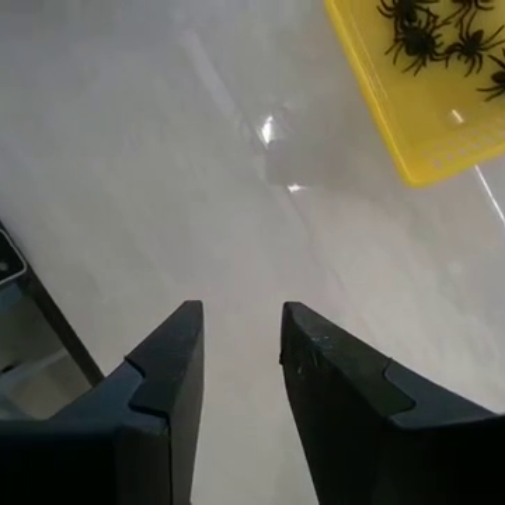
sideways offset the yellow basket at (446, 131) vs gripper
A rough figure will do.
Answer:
14 cm to the right.
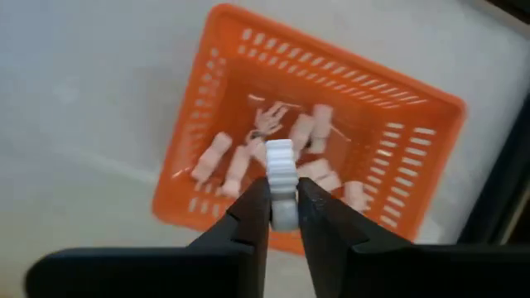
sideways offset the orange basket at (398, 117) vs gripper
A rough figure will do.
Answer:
9 cm to the right.
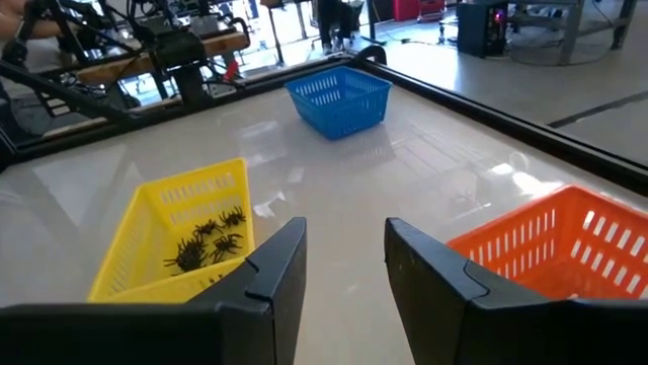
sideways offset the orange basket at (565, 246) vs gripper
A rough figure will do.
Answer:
16 cm to the right.
